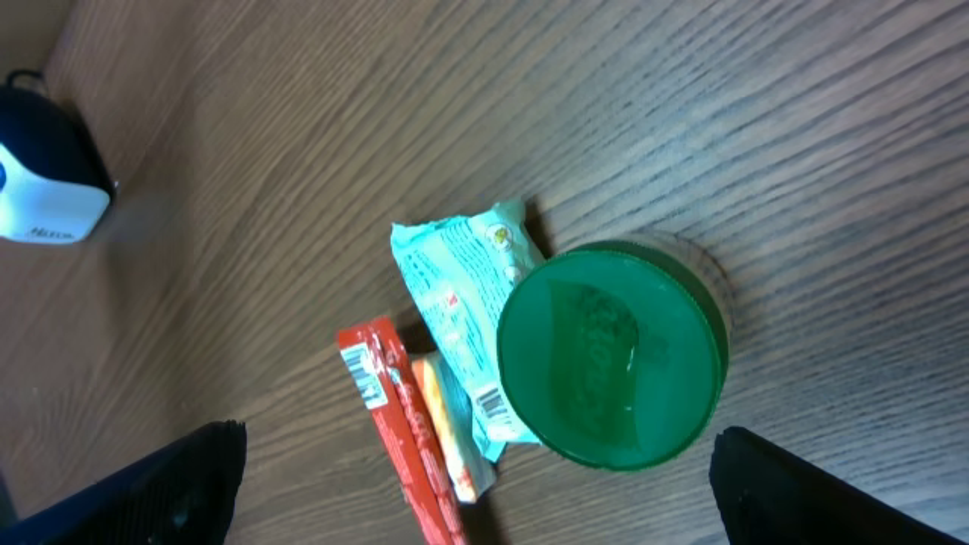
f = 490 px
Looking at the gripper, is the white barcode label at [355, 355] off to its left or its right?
left
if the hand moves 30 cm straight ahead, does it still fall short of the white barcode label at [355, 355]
nope
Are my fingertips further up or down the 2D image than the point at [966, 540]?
up
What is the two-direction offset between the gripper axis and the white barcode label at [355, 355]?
6.4 cm to the left; 7.1 cm down
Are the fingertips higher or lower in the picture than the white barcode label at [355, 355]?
lower
